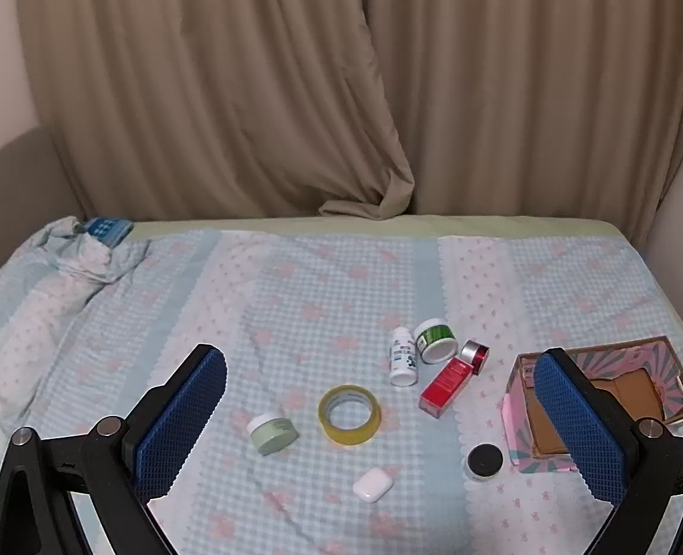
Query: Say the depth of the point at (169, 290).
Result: 78.3 centimetres
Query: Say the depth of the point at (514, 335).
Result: 61.1 centimetres
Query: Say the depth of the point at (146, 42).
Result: 81.3 centimetres
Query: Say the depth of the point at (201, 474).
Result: 47.0 centimetres
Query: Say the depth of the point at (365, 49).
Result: 74.8 centimetres
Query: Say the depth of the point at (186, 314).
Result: 72.3 centimetres
